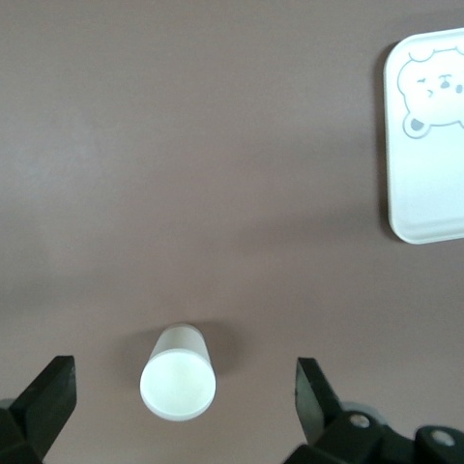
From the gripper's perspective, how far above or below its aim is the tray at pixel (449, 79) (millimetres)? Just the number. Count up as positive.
209
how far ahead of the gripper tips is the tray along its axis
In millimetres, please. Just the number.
254
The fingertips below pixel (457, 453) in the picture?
no
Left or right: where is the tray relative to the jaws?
right
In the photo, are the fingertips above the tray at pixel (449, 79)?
no
